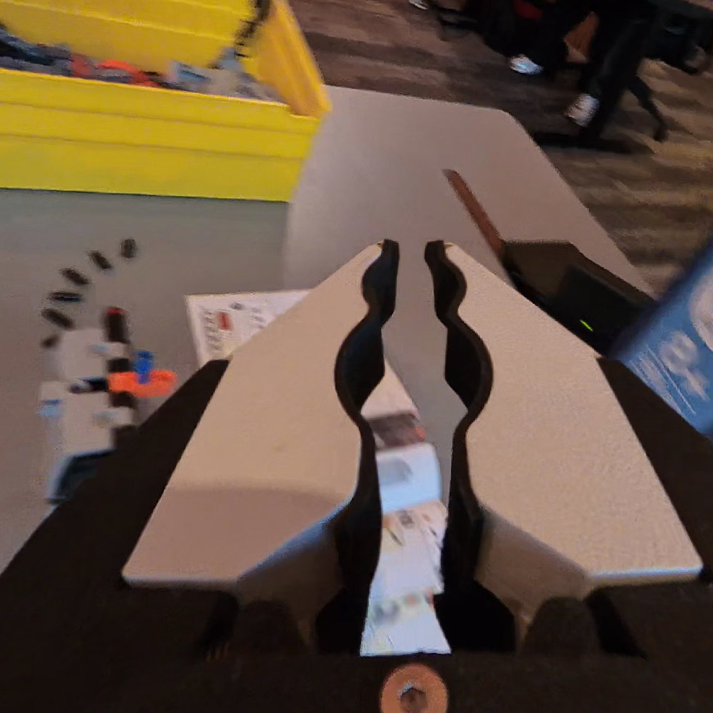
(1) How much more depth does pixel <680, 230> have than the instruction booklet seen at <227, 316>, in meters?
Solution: By about 1.765 metres.
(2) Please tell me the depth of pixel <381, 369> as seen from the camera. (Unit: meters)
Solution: Its depth is about 0.111 metres.
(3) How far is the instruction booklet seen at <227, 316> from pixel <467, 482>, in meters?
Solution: Straight line: 0.365 metres.
